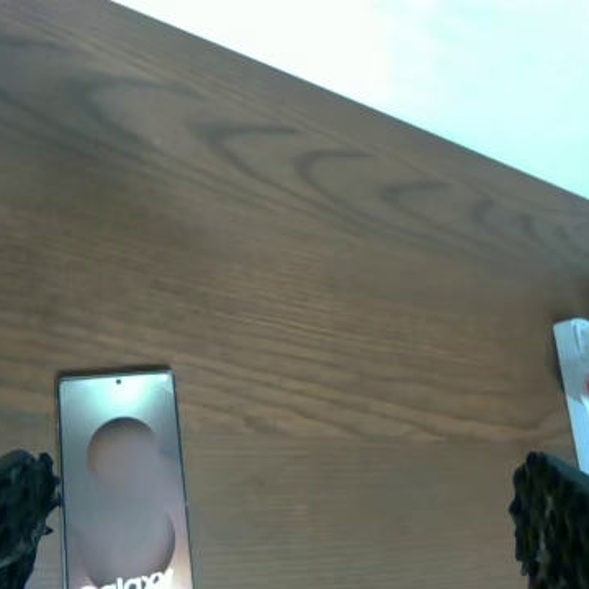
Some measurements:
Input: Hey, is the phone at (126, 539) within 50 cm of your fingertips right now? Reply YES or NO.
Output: YES
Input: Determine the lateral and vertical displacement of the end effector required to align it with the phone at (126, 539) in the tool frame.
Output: left: 9.8 cm; down: 20.8 cm
